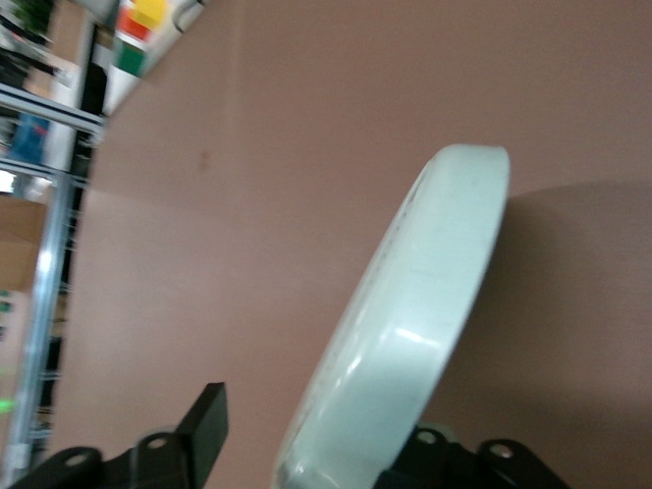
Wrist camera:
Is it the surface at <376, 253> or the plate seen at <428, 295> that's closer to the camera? The plate seen at <428, 295>
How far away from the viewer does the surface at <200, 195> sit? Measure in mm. Roughly 524 mm
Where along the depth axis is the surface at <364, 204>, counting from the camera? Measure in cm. Roughly 30.5 cm
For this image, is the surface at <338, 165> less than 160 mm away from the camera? No
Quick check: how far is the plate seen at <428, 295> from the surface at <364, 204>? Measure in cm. Roughly 19.9 cm
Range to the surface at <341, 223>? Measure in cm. Roughly 32.0 cm
